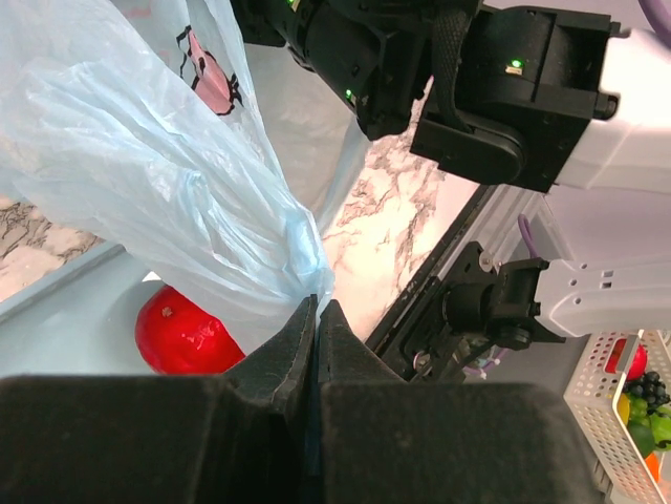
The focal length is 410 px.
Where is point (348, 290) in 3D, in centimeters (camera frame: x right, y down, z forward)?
(1.1, 3.6, 44.2)

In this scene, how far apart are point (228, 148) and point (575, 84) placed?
0.506 feet

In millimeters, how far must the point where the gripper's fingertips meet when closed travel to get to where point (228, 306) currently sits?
38

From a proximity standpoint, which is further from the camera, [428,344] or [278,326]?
[428,344]

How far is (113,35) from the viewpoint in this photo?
0.161m

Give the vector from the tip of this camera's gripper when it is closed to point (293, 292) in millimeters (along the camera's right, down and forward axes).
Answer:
(-10, -6, 4)

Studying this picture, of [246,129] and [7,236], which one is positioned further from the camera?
[7,236]

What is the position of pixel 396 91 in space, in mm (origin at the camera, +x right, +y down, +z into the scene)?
(29, -82, 204)

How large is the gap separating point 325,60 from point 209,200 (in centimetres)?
10.6

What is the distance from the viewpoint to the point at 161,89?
15.8 cm

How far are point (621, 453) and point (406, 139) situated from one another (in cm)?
61.4

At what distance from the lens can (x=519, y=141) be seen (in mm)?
186

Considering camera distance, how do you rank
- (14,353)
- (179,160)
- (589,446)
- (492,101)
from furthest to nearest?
(589,446) > (14,353) > (492,101) > (179,160)

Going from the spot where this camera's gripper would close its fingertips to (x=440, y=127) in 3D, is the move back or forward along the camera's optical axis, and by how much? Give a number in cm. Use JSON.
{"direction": "forward", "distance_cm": 4.1}

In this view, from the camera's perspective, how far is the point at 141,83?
0.157 m

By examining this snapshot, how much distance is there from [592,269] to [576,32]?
23.8 centimetres

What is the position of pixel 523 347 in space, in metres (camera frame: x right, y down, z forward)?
(0.193, 0.093, 0.424)

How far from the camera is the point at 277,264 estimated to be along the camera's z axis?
0.154 meters

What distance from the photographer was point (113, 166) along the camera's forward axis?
148 mm

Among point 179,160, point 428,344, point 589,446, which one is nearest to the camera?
point 179,160

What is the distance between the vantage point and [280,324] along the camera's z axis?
157mm

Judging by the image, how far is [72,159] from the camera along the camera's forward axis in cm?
14.9

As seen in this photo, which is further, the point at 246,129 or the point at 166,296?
the point at 166,296

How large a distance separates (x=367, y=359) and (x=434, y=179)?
0.478 meters

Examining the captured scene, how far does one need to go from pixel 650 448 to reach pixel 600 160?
75.2cm

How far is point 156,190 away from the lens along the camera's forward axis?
0.490 ft

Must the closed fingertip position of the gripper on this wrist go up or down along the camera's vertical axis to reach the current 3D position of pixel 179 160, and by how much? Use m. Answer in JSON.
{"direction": "up", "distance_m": 0.055}
